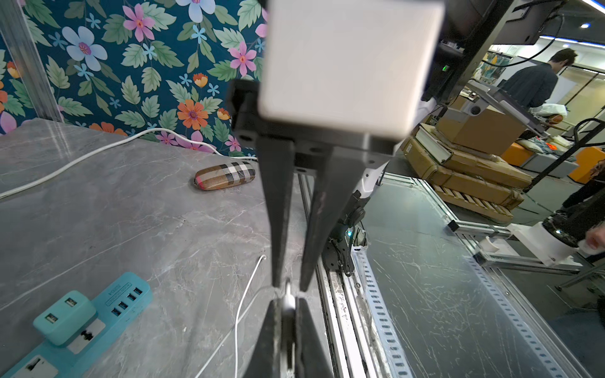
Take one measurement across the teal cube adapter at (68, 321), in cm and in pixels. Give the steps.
Real span: about 4.2 cm
Endpoints: (53, 304), (78, 331)
Span in pixels = sqrt((78 - 53)^2 + (331 - 304)^2) = 37 px
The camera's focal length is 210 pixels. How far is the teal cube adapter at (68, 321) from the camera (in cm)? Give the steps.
Distance = focal length * real span / span in pixels = 210 * 4.2 / 37 = 23.8 cm
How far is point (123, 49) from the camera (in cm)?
52.9
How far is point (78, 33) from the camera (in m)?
0.50
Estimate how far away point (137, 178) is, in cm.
50.8
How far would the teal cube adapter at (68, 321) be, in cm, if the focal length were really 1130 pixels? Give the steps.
Distance = focal length * real span / span in pixels = 1130 * 4.2 / 37 = 128.3 cm
